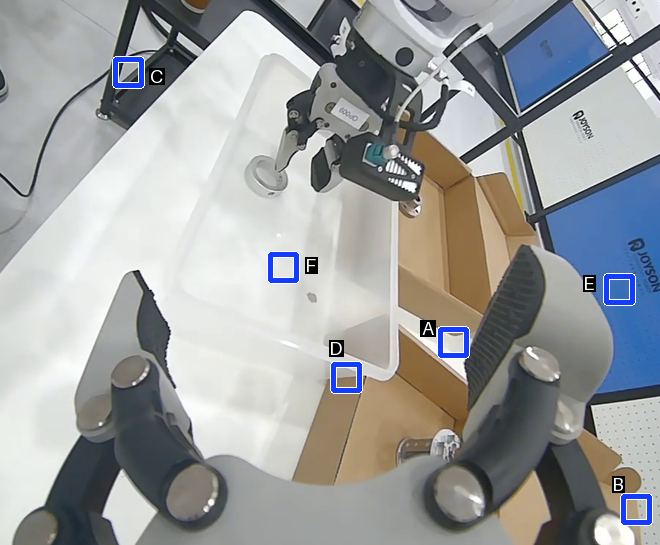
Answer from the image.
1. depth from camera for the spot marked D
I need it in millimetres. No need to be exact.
334
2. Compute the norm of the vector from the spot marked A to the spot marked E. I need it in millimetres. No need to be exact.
2012
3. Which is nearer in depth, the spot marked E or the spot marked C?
spot marked C
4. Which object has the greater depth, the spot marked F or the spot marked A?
spot marked A
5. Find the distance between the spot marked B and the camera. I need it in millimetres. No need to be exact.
425
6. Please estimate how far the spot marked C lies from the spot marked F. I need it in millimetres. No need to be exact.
1193
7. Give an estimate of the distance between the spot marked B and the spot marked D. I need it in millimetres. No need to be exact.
423
